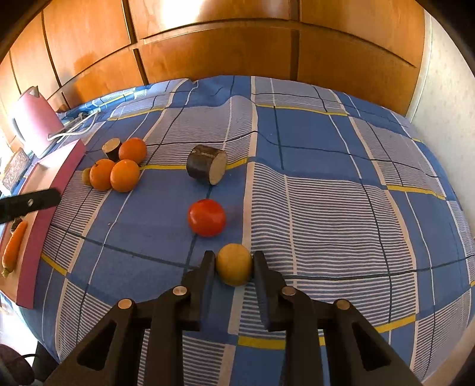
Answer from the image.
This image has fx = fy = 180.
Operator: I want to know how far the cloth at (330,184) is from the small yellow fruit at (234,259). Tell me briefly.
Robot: Somewhere around 5.1 inches.
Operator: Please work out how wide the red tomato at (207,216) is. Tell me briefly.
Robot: About 1.1 inches across.
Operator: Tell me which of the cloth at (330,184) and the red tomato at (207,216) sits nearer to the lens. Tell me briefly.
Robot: Closer: the red tomato
